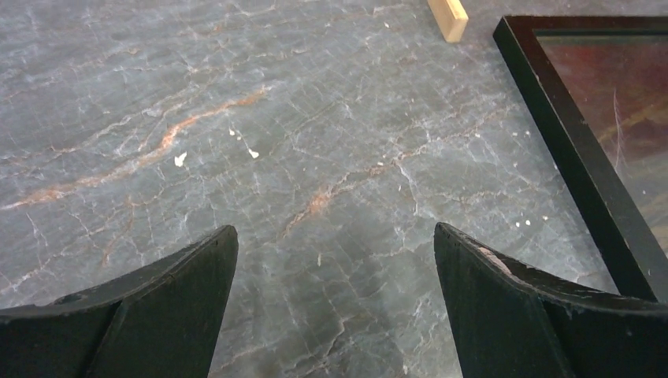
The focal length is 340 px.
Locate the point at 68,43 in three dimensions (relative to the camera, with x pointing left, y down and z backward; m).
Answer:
(0.214, -0.116, -0.266)

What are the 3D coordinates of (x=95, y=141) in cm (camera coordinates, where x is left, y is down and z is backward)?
(16.2, -3.2, -22.4)

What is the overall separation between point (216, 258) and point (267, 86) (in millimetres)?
174

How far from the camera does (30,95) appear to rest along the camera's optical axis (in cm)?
23.9

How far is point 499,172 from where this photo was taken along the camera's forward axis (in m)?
0.235

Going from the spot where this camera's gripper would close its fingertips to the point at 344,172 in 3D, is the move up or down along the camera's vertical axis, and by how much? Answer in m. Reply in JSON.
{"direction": "up", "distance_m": 0.031}

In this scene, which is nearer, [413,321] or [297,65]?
[413,321]

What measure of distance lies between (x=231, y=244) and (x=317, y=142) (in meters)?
0.116

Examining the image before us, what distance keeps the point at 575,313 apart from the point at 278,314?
14.7 centimetres

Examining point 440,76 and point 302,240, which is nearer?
point 302,240

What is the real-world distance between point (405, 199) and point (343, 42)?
0.156m

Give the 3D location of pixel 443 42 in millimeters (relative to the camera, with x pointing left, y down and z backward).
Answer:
(-93, -131, -300)

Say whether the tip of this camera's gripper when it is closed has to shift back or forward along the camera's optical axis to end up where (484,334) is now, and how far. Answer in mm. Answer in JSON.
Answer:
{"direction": "back", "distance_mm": 51}

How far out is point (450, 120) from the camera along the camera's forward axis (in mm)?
256

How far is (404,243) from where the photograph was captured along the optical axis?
0.671ft

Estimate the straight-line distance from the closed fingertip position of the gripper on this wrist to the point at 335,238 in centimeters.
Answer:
5.5

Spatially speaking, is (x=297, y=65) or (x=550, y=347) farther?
(x=297, y=65)

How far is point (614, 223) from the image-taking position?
20.1 centimetres

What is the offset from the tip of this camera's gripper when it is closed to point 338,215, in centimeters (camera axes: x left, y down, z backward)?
(-0.1, -0.3, -6.1)

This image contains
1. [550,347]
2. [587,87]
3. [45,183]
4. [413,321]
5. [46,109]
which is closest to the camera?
[550,347]

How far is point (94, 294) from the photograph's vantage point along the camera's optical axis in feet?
0.254

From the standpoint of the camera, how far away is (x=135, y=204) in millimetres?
204

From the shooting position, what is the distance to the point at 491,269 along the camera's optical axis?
0.308 feet

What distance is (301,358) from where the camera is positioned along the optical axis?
0.170 meters

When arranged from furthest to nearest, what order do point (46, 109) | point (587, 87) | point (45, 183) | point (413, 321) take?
point (587, 87) > point (46, 109) > point (45, 183) > point (413, 321)

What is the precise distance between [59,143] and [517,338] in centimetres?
27.4

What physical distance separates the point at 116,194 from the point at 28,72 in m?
0.136
